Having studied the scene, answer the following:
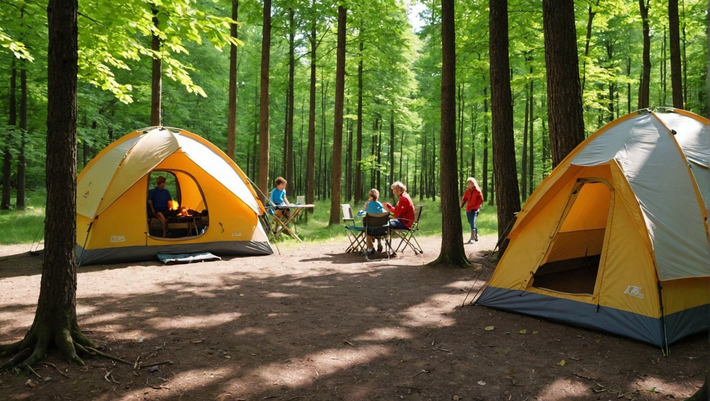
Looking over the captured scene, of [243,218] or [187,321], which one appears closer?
[187,321]

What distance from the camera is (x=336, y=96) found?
42.9 ft

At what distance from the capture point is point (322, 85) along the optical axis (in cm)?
2242

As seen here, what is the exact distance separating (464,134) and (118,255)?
826 inches

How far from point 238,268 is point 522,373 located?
5.52 m

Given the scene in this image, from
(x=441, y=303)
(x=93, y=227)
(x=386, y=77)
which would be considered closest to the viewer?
(x=441, y=303)

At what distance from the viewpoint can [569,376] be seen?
3457 mm

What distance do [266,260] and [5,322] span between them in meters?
4.63

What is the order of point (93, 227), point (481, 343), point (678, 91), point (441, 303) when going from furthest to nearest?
point (678, 91), point (93, 227), point (441, 303), point (481, 343)

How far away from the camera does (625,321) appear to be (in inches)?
169

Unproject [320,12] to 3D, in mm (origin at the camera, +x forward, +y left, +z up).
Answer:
(12977, 1034, 5609)

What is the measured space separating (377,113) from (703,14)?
13062mm

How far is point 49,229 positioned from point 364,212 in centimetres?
608

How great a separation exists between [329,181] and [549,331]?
3981 cm

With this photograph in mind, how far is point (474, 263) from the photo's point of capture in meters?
8.20

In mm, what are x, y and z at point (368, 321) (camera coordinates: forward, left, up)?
(4895, -155, -1359)

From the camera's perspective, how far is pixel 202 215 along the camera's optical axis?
32.9 feet

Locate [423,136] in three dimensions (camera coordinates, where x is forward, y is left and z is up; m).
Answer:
(30.27, -4.79, 4.45)

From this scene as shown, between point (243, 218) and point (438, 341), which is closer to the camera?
point (438, 341)

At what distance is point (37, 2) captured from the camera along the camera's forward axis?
650 cm

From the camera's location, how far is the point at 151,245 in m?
8.41

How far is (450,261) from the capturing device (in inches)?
305

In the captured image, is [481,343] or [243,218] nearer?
[481,343]
